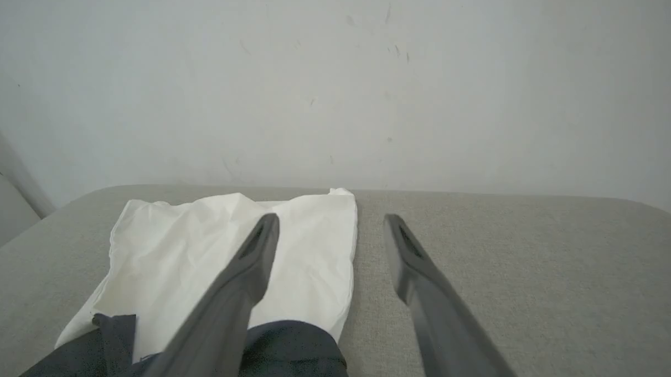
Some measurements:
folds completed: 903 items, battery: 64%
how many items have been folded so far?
903 items have been folded so far.
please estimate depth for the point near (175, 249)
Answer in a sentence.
Seen from the camera, the point near (175, 249) lies at a depth of 335 millimetres.
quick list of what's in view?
white and dark fabric, greyish surface, pale wall, gripper fingers
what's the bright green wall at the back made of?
The wall at the back isn't green, it's white.
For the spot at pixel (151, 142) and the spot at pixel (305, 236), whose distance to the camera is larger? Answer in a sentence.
In this photo, of the spot at pixel (151, 142) and the spot at pixel (305, 236), the more distant one is the spot at pixel (151, 142).
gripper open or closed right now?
open
